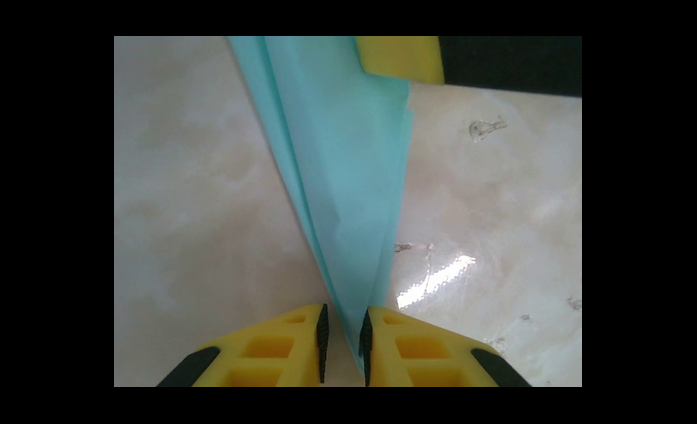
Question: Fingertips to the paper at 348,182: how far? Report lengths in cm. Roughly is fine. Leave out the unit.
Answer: 4

